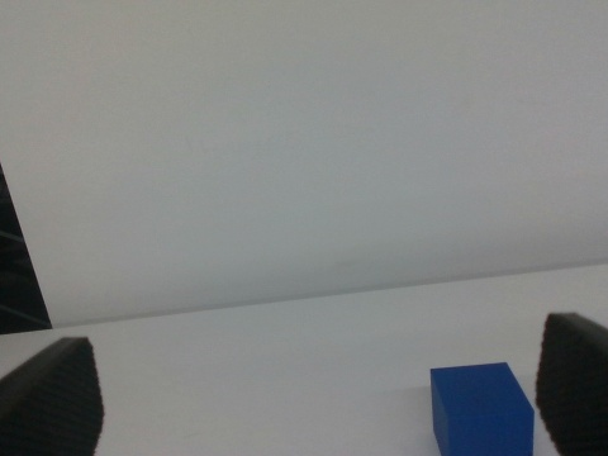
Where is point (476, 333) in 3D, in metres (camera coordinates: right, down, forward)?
(0.152, 0.093, 0.505)

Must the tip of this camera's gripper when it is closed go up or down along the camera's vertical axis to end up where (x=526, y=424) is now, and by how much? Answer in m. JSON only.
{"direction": "down", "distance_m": 0.084}

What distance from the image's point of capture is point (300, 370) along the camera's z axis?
484 millimetres

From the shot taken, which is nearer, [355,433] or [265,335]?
[355,433]

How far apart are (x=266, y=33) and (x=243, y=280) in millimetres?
265

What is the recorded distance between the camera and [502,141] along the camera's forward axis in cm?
60.3

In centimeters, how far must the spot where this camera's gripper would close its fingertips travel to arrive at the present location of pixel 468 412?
24.4

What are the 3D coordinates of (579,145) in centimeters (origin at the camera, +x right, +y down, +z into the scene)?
(28.9, -8.7, 60.8)

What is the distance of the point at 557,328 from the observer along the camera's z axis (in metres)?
0.109

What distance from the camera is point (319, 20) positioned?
1.812ft

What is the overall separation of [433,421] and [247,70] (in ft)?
1.200

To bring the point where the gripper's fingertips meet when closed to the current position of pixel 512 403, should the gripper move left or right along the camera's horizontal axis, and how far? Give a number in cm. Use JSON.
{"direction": "right", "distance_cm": 11.8}

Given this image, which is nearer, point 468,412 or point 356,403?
point 468,412

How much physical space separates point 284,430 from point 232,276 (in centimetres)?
25.2

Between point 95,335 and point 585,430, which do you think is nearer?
point 585,430

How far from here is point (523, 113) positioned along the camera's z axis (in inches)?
23.36

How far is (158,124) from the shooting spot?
582 mm

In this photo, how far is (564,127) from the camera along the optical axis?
1.971ft

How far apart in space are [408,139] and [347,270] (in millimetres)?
159

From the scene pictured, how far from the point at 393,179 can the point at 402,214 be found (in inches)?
1.65

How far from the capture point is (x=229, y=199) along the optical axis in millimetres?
613

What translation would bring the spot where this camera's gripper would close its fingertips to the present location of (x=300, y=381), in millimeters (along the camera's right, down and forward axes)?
(-6, 97, 350)

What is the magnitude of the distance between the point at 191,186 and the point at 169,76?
0.374 feet

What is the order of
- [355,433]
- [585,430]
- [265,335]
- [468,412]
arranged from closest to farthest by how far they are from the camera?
[585,430] → [468,412] → [355,433] → [265,335]

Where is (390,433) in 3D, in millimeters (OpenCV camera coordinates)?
(60, 144, 401)

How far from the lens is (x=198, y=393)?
472mm

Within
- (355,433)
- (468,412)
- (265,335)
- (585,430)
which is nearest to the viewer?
(585,430)
